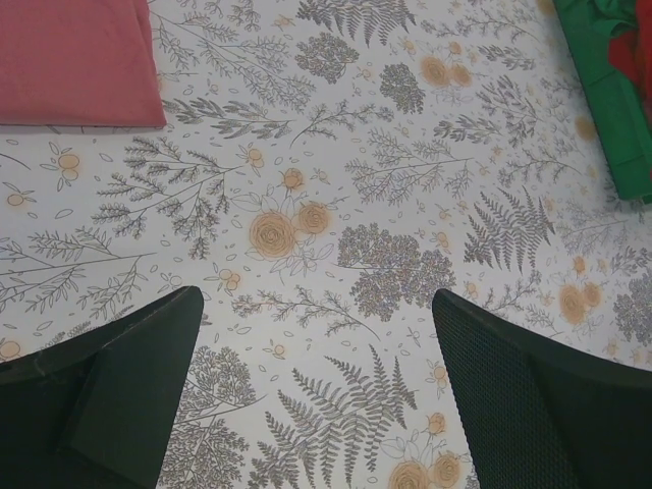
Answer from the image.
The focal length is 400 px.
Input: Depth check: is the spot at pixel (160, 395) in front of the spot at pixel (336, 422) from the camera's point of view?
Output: Yes
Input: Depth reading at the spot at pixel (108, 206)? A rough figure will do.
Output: 29 centimetres
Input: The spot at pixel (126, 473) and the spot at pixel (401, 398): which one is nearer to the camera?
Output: The spot at pixel (126, 473)
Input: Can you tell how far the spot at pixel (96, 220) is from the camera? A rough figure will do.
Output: 28 centimetres
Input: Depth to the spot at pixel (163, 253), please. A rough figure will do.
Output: 29 centimetres
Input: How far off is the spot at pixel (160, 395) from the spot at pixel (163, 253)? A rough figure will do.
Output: 20 centimetres
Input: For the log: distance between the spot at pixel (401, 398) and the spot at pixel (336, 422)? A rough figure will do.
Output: 6 centimetres
